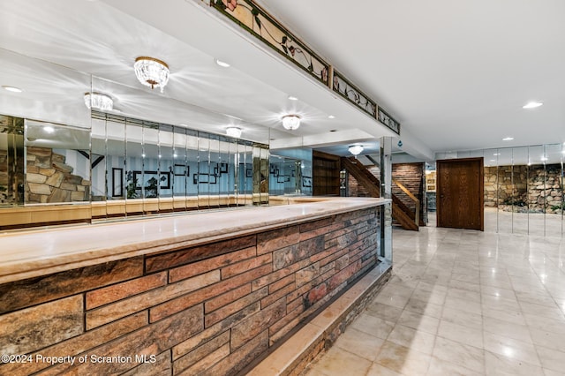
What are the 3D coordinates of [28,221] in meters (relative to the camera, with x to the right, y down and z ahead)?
(-1.50, 0.20, 1.43)

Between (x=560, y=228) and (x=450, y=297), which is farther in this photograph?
(x=560, y=228)

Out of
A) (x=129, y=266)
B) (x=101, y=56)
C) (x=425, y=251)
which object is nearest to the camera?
(x=129, y=266)

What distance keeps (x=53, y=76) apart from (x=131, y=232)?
1.45 metres

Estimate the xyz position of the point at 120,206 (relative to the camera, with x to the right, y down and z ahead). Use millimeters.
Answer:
(-1381, 162, 2059)

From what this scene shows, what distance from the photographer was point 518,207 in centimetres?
857

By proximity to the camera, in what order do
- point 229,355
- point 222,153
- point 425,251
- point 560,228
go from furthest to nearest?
1. point 560,228
2. point 425,251
3. point 222,153
4. point 229,355

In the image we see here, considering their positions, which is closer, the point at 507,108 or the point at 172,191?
the point at 172,191

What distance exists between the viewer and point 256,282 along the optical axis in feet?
5.39

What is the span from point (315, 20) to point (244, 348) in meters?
2.21

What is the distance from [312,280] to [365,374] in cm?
77

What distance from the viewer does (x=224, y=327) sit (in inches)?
56.2

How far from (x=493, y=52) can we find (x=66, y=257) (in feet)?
9.97

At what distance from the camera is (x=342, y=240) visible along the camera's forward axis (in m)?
2.72

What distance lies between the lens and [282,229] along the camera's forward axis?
1.88 m

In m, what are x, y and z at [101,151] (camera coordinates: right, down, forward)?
(-1.41, -0.29, 1.88)

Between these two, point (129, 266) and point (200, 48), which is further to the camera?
point (200, 48)

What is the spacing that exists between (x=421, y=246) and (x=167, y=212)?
5470mm

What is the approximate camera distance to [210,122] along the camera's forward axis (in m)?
3.95

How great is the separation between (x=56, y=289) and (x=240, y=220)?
2.94 feet

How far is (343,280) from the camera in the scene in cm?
274

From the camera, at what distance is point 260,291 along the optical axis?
1.68 meters

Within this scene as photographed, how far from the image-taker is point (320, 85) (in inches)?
82.4
